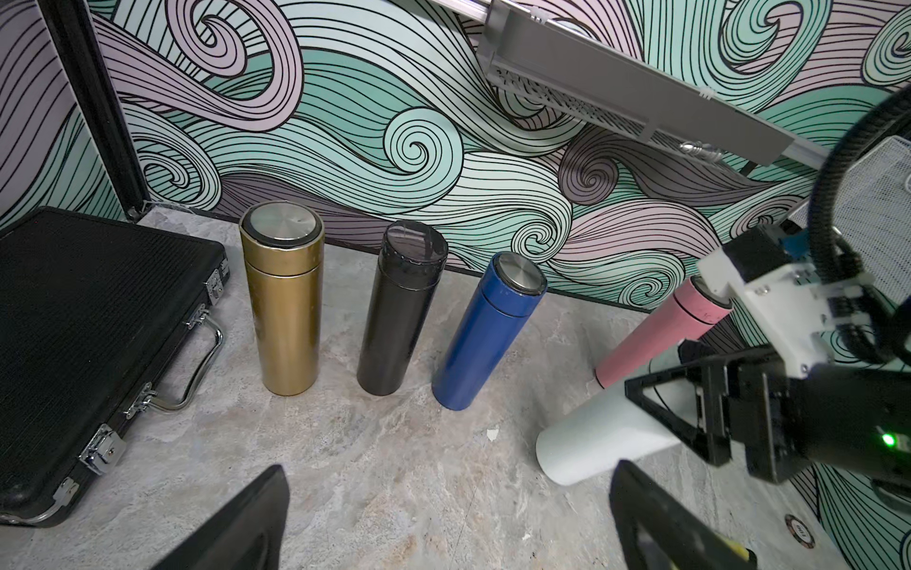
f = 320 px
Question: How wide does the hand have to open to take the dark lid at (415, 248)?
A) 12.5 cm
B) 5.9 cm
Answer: B

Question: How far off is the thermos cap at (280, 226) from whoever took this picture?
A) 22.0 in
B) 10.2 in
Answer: B

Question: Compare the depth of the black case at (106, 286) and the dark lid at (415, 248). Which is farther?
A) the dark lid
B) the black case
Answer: B

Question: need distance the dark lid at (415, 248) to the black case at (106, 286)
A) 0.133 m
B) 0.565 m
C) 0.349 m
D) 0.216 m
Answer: C

